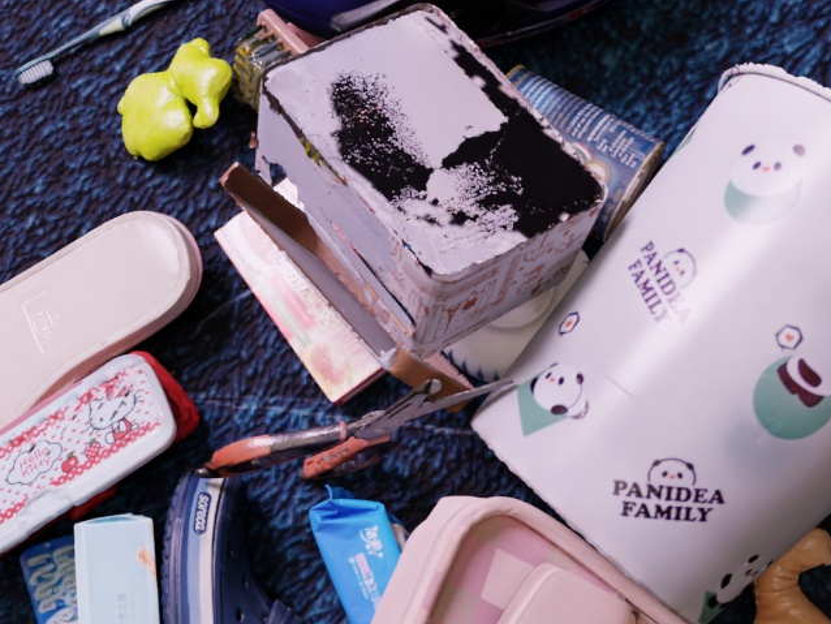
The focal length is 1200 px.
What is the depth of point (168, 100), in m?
0.838
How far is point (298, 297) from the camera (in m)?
0.824
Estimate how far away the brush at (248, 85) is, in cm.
83.5
